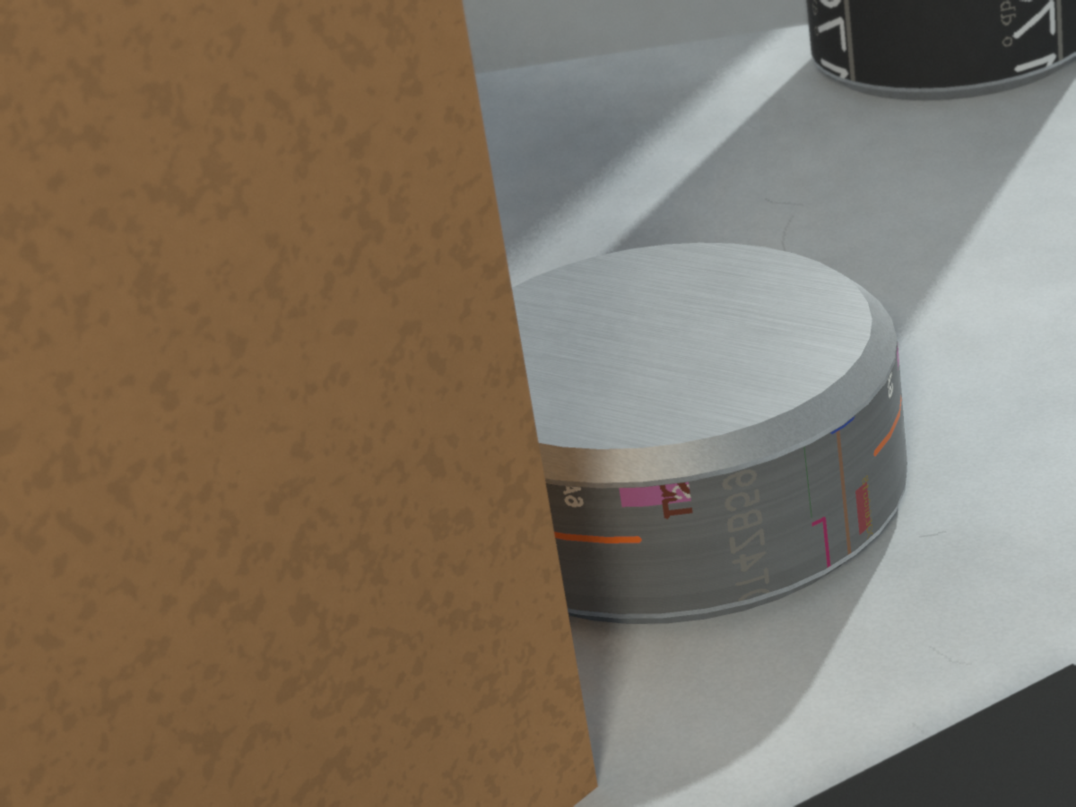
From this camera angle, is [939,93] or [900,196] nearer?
[900,196]

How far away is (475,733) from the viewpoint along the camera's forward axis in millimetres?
312

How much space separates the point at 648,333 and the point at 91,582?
0.16m

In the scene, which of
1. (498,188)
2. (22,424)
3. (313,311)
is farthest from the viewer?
(498,188)

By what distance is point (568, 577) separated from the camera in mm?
367

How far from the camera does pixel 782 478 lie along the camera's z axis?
0.36 metres

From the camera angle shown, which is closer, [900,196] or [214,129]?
[214,129]

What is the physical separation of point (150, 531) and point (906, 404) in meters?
0.20

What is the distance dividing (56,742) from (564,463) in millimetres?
122

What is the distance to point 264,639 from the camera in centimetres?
27.8

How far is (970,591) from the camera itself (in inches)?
14.43

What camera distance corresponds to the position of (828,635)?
36.2 centimetres

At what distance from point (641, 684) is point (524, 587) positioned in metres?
0.05

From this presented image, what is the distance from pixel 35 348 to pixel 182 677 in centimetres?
5.0

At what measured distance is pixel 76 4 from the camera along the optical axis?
235 millimetres

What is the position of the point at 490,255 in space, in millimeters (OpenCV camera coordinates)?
(-6, -20, 290)

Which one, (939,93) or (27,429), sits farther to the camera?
(939,93)

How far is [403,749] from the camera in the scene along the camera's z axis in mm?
302

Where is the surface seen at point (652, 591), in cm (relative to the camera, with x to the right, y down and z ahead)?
(1.9, 3.1, 36.3)

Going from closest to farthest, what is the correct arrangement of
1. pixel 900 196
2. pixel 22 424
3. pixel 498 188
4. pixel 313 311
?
1. pixel 22 424
2. pixel 313 311
3. pixel 900 196
4. pixel 498 188

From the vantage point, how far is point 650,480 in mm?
353

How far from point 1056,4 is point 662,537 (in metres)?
0.25

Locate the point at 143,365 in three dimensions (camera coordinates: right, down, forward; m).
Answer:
(-0.046, -0.004, 0.253)
